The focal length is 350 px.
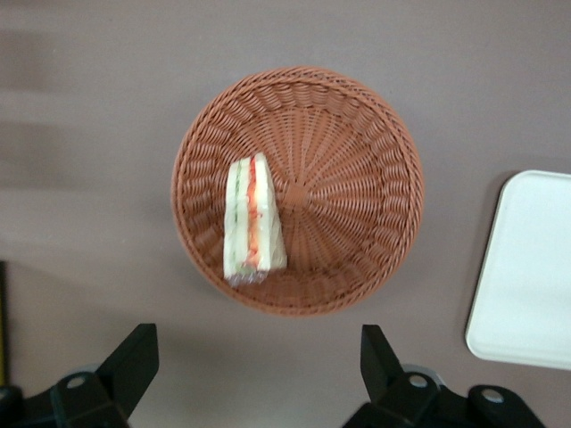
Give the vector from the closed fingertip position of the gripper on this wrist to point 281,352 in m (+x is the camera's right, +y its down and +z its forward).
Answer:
(0.003, 0.143, 0.339)

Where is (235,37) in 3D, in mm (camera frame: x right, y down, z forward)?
(-64, -219, 416)

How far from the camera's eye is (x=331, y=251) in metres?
0.45

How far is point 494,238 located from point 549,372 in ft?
0.73

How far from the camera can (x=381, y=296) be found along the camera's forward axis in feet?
1.57

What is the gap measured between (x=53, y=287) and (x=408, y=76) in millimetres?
561

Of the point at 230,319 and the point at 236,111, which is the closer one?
the point at 236,111

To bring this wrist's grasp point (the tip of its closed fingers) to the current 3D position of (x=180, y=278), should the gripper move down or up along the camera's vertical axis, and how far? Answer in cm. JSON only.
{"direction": "down", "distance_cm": 3.2}

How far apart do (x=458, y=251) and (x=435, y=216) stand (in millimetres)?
59

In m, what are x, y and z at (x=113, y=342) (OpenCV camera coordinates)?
(-0.258, 0.184, 0.510)

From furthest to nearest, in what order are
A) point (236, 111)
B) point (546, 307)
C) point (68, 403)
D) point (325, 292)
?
point (546, 307) > point (325, 292) > point (236, 111) > point (68, 403)

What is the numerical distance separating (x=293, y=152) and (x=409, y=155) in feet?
0.44

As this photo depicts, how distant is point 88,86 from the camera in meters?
0.43

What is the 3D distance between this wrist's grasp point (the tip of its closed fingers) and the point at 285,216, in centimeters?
28.4

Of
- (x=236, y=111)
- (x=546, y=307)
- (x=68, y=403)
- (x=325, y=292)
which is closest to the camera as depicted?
(x=68, y=403)

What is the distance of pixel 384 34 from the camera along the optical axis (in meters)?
0.41

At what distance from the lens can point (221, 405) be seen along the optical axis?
52.5 centimetres

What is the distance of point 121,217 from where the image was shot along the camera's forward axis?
18.46 inches

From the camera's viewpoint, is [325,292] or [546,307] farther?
[546,307]

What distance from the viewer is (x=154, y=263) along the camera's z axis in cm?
48.1

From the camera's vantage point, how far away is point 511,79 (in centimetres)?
41.4

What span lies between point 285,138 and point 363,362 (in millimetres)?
324

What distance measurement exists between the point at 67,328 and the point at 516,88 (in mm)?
688

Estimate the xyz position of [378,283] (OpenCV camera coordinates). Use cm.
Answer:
(10.9, 7.8, 41.6)

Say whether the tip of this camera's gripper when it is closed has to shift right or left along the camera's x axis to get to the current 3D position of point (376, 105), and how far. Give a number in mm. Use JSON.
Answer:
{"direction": "right", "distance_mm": 106}

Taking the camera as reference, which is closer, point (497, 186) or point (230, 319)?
point (497, 186)

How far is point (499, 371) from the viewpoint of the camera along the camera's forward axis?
49.6 centimetres
